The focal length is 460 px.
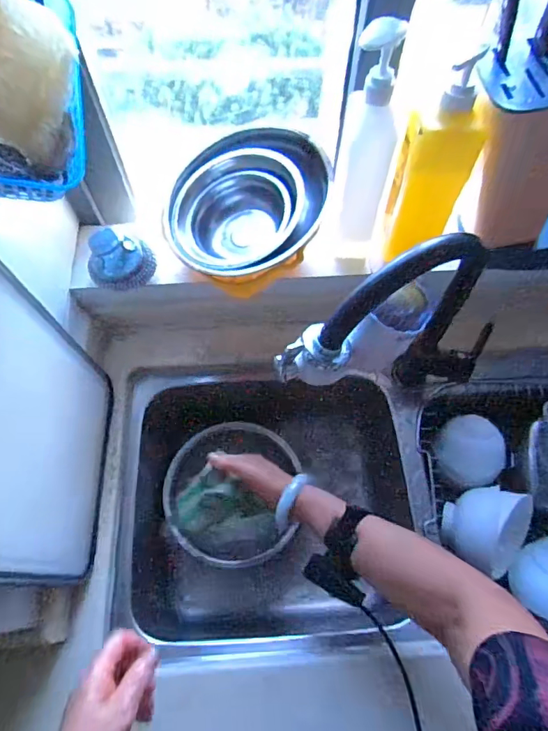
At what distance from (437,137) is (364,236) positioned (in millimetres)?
155

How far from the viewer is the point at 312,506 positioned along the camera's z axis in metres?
0.539

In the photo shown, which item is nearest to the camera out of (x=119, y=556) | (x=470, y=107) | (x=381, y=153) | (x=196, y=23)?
(x=470, y=107)

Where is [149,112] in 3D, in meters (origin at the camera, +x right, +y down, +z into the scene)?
(-0.194, -0.393, 0.713)

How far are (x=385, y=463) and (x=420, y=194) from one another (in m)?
0.392

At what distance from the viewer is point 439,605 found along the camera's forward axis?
16.97 inches

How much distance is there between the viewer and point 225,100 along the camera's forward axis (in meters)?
0.704

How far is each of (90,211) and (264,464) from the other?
1.487 ft

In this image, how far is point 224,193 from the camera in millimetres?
599

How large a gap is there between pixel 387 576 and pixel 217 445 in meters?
0.377

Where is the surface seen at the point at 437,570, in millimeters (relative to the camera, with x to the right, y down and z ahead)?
(159, 199, 445)

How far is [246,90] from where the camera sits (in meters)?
0.694

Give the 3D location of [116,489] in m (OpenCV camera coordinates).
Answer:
(-0.213, 0.168, 0.621)

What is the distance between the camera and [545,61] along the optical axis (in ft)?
1.485

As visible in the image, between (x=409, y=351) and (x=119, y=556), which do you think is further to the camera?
(x=409, y=351)

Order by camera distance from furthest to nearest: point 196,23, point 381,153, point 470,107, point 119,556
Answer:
point 196,23 → point 119,556 → point 381,153 → point 470,107

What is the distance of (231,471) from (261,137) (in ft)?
1.405

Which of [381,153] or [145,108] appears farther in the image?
[145,108]

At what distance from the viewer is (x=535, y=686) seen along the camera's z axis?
295 millimetres

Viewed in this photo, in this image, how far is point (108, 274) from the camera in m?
0.613

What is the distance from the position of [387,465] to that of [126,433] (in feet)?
1.294

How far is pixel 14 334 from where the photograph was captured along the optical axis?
45.5 centimetres
